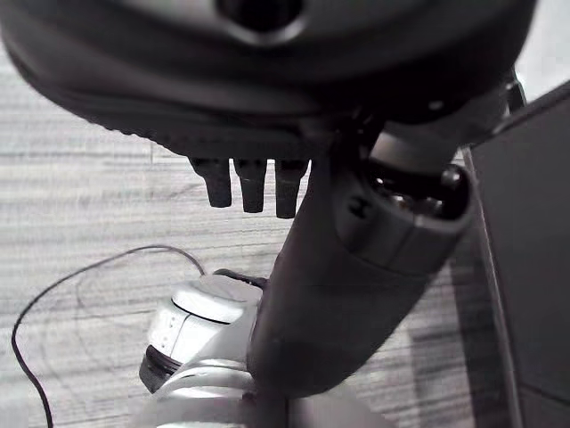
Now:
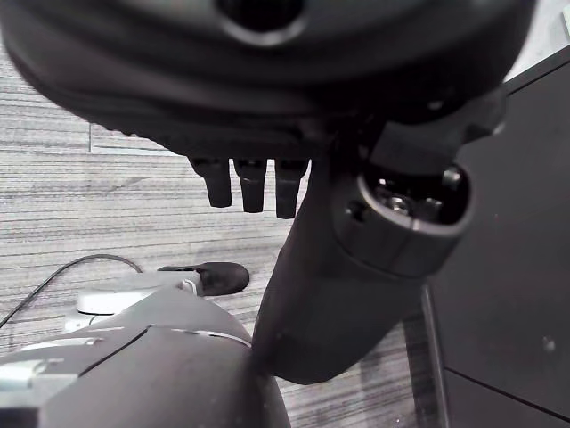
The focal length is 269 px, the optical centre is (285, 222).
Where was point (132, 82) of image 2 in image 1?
on the gripper
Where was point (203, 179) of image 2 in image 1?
moved
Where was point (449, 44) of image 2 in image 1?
on the gripper
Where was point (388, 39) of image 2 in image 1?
on the gripper
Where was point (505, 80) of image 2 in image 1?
on the gripper
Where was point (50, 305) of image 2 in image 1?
out of view
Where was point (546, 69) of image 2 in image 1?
on the gripper
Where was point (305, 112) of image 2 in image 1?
on the gripper
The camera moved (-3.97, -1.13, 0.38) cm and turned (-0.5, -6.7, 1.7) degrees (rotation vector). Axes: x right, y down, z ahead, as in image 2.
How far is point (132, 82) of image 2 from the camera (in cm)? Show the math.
Match in image 1: it moves with the camera, so can't triangulate
Depth ~ 4.5 cm
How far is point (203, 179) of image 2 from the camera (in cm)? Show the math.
Match in image 1: it moved, so can't triangulate
Depth ~ 5.7 cm
